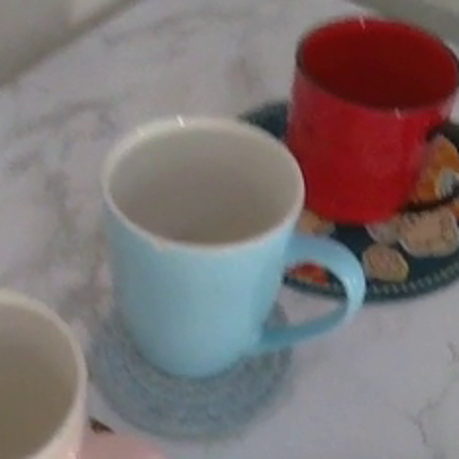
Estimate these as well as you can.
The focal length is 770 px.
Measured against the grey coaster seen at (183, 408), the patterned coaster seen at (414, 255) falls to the right in the image.
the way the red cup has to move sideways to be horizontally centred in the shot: left.
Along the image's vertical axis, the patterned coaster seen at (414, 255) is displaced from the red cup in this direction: down.
